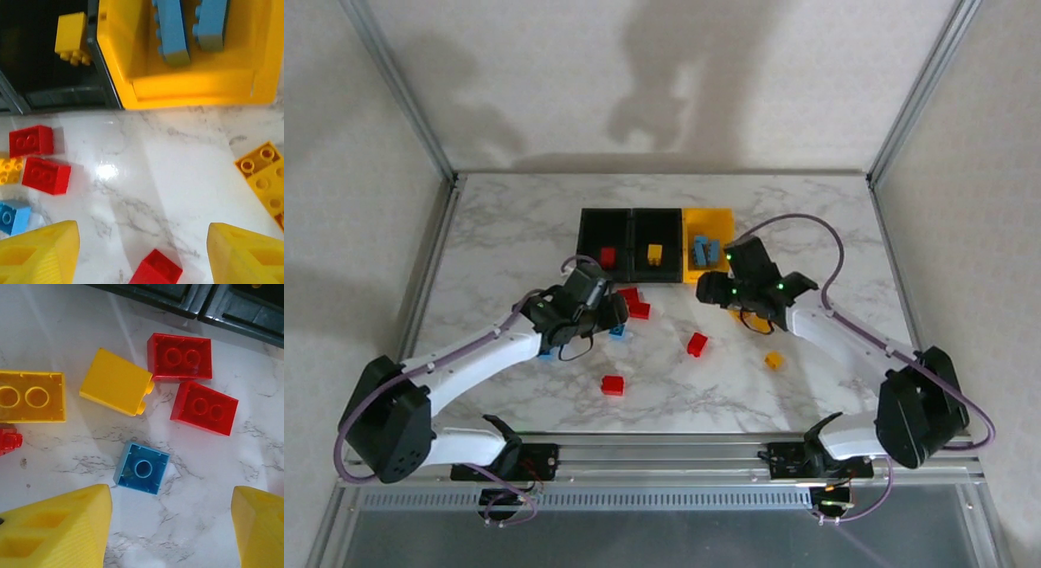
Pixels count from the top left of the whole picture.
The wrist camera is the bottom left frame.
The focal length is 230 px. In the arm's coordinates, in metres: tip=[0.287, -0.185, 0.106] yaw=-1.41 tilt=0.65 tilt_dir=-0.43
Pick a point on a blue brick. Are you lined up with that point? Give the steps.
Blue brick: pixel (142, 468)
Going straight down, the gripper lands at: (131, 467)
Offset right in the image ≈ 0.009 m
Offset up in the image ≈ -0.001 m
Image right, in the arm's axes = (cos(yaw), sin(yaw)) = (cos(-1.41), sin(-1.41)) = (0.160, -0.987)
Image up, in the arm's axes = (-sin(yaw), cos(yaw)) = (0.987, 0.160)
Move = offset right * image right + offset up * image up = 0.009 * (0.160, -0.987) + (-0.001) * (0.987, 0.160) = (0.000, -0.009) m
Goal = tip + move = (0.287, -0.185) + (0.000, -0.009) = (0.287, -0.194) m
Length of the move = sqrt(0.000^2 + (-0.009)^2) = 0.009 m
Lined up (within 0.02 m)? 0.009 < 0.02, so yes
